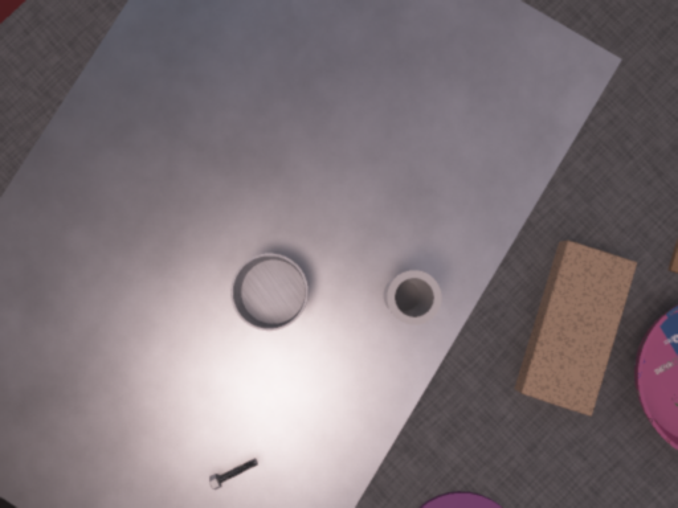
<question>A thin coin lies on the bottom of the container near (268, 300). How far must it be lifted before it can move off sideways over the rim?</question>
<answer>0.8 inches.</answer>
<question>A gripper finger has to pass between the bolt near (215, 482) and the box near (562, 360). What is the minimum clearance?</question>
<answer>7.6 inches.</answer>
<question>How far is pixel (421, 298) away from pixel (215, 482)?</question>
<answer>7.7 inches.</answer>
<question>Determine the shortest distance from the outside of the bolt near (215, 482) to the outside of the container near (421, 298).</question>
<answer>5.6 inches.</answer>
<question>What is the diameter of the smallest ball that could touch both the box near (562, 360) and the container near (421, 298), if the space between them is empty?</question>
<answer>3.2 inches.</answer>
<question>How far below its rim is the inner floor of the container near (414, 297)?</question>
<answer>2.1 inches.</answer>
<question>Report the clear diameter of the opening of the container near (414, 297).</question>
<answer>1.0 inches.</answer>
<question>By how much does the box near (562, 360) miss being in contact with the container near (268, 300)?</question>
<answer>6.4 inches.</answer>
